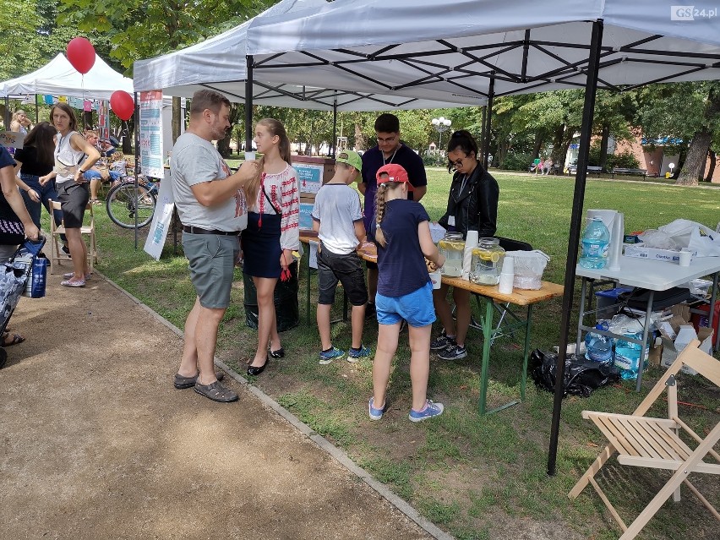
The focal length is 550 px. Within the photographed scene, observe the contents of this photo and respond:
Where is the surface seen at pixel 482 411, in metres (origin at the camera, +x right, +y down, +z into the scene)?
(0.80, 0.93, 3.62)

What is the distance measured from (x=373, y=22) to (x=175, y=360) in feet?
9.47

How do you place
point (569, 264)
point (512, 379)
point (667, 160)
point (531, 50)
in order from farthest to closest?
point (667, 160) > point (531, 50) > point (512, 379) > point (569, 264)

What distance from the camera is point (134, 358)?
4.34 meters

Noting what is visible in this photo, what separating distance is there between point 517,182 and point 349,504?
2487cm

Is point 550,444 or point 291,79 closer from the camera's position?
point 550,444

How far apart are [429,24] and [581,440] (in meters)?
2.55

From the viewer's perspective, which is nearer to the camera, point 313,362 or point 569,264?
point 569,264

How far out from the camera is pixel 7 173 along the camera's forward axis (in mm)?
3842

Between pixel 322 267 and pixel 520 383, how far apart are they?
5.64 ft

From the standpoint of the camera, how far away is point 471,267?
3.66 m

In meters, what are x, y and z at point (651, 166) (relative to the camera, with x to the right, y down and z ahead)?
(25.10, -8.96, 47.75)

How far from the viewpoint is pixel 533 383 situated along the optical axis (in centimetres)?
415

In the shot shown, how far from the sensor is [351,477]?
2924 millimetres

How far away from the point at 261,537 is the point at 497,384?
2236 millimetres

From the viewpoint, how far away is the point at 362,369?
4.29 metres

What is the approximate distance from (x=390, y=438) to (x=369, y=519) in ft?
2.47

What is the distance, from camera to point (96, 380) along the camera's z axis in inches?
155

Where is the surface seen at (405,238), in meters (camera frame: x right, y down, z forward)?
(0.26, -0.18, 3.15)

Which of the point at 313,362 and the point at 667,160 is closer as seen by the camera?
the point at 313,362

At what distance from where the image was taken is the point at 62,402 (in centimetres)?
360

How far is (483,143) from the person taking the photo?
625cm

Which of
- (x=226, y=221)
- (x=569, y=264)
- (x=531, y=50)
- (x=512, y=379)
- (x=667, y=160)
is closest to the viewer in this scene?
(x=569, y=264)
